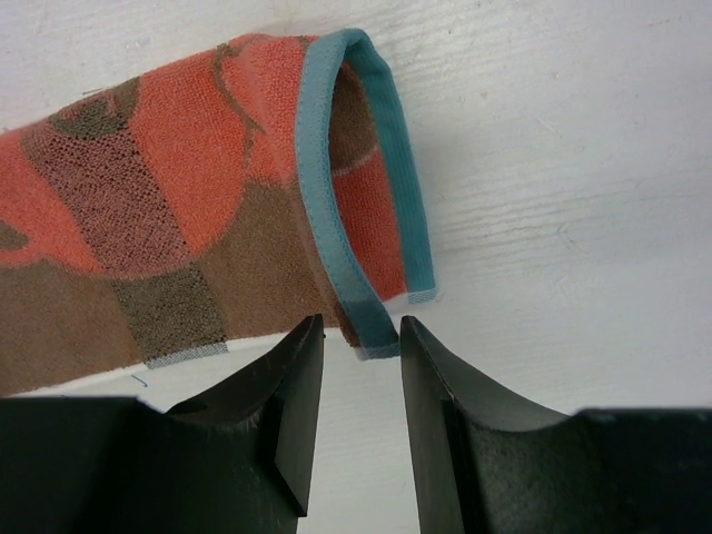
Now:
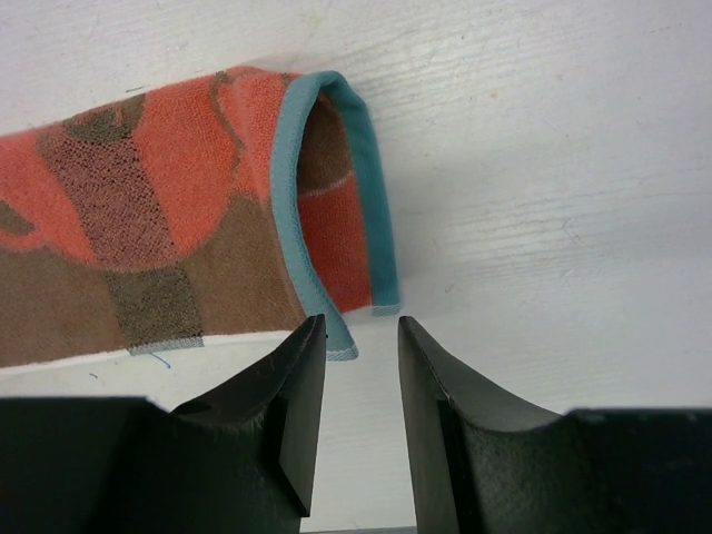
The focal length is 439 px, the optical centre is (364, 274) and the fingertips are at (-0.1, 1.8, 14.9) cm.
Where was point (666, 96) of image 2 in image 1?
[665, 94]
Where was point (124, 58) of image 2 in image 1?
[78, 56]
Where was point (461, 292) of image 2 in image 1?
[452, 300]
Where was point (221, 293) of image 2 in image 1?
[243, 292]
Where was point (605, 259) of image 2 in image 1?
[601, 265]
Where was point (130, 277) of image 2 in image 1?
[141, 284]
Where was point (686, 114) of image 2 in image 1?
[685, 112]
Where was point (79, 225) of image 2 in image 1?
[78, 232]
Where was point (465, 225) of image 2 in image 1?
[456, 232]
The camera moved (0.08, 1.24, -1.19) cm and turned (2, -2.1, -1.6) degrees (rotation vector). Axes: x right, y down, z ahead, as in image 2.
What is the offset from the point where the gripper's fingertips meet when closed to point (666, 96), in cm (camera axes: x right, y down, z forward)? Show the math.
Match in image 1: (665, 94)
Lens distortion: small
Corrected for the turn = (665, 94) rotated by (-2, 2.1, 1.6) degrees = (690, 116)
Parallax in x = 690 - 666 = 24 px
Pixels from centre = 690 - 364 = 326 px
Depth = (focal length × move right - pixels from centre × move ahead) / parallax = (439 × 0.08 - 326 × (-1.19)) / 24 = (35.12 - (-387.94)) / 24 = 423.06 / 24 = 17.6 cm
Right of the camera ≈ 12.3 cm
Down from the camera ≈ -7.2 cm
From the fingertips = (right, down, depth) - fingertips = (12.3, -7.2, 17.6) - (-0.1, 1.8, 14.9) = (12.4, -9.0, 2.7) cm
Between the fingers? no
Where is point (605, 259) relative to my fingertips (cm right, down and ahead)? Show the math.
Match in image 1: (601, 265)
Lens distortion: small
Corrected for the turn = (601, 265) rotated by (-2, 2.1, 1.6) degrees = (622, 287)
Parallax in y = 287 - 259 = 28 px
Pixels from centre = 287 - 274 = 13 px
Depth = (focal length × move down - pixels from centre × move ahead) / parallax = (439 × 1.24 - 13 × (-1.19)) / 28 = (544.36 - (-15.47)) / 28 = 559.83 / 28 = 20.0 cm
Right of the camera = (x - centre x) × depth / focal length = (605 - 364) × 20.0 / 439 = 11.0 cm
Down from the camera = (y - centre y) × depth / focal length = (259 - 274) × 20.0 / 439 = -0.7 cm
From the fingertips = (right, down, depth) - fingertips = (11.0, -0.7, 20.0) - (-0.1, 1.8, 14.9) = (11.1, -2.5, 5.1) cm
Between the fingers? no
